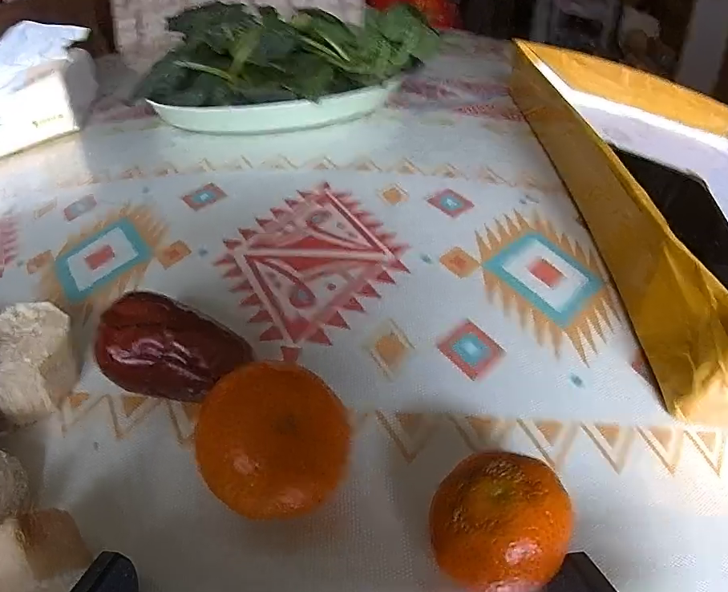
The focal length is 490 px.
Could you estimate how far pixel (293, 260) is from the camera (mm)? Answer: 189 millimetres
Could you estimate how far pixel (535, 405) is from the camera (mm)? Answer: 143 millimetres
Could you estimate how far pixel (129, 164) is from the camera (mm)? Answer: 261 millimetres
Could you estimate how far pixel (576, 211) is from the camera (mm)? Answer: 230 millimetres
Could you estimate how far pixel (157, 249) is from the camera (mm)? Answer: 197 millimetres
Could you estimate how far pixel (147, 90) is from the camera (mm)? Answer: 280 millimetres
